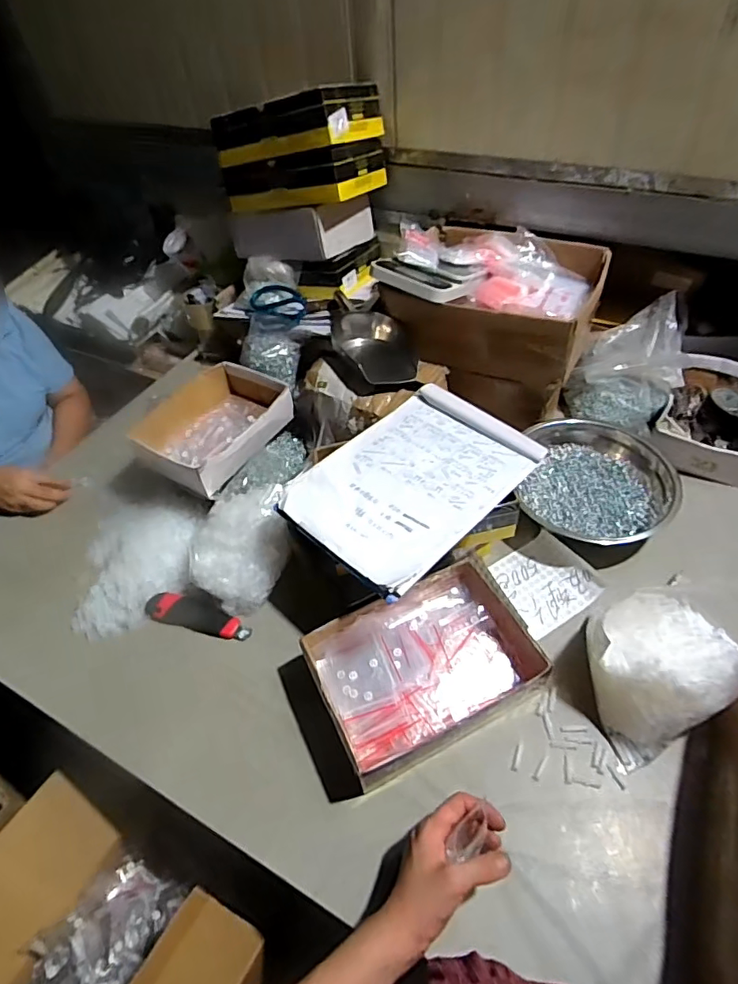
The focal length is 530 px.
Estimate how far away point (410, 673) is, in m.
0.615
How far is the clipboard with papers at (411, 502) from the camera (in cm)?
69.3
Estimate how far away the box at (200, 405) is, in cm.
86.5
